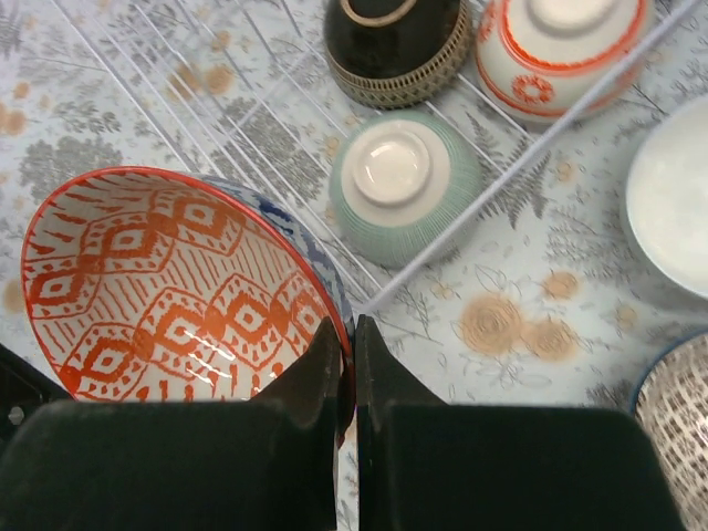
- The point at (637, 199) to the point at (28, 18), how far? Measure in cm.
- The distance is about 65.9 centimetres.
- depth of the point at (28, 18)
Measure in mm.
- Somewhere near 508 millimetres.
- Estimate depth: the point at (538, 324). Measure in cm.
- I'd say 30.6 centimetres.
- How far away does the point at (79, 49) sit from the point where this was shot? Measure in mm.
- About 477 millimetres from the camera.
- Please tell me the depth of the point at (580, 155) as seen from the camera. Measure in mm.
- The depth is 306 millimetres.
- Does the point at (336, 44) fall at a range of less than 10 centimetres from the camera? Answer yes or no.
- No.
